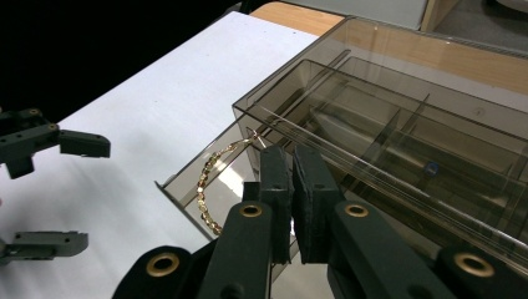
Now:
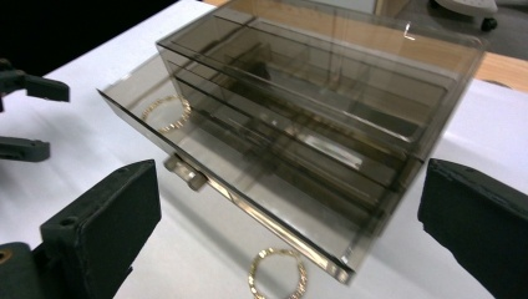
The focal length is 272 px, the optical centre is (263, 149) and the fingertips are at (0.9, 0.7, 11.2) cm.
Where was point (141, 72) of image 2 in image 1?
[212, 147]
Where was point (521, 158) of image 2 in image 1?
out of view
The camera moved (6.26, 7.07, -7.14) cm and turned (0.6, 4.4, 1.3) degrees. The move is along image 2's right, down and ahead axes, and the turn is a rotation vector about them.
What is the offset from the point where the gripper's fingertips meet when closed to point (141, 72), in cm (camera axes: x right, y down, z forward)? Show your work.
Match in image 1: (212, 147)
Lens distortion: small
Corrected for the turn = (212, 147) rotated by (-0.6, -4.4, -1.3) degrees = (190, 151)
Shift in y = 151 - 72 = 79 px
Pixels from centre = 151 - 149 = 2 px
Depth = (focal length * move down - pixels from centre * move ahead) / shift = (272 * 7.07 - 2 * (-7.14)) / 79 = (1923.04 - (-14.28)) / 79 = 1937.32 / 79 = 24.5 cm
Right of the camera ~ -11.1 cm
Down from the camera ~ -6.9 cm
Offset = (right, down, depth) - fingertips = (-11.1, -6.9, 24.5) - (0.9, 0.7, 11.2) = (-12.0, -7.6, 13.3) cm
Between the fingers? no
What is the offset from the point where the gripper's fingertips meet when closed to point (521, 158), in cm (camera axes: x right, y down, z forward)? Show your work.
Match in image 1: out of view, so can't triangulate
Depth by eye ~ 24.5 cm
Right of the camera ~ 23.5 cm
Down from the camera ~ 0.9 cm
Offset = (right, down, depth) - fingertips = (23.5, 0.9, 24.5) - (0.9, 0.7, 11.2) = (22.6, 0.2, 13.3) cm
Between the fingers? no
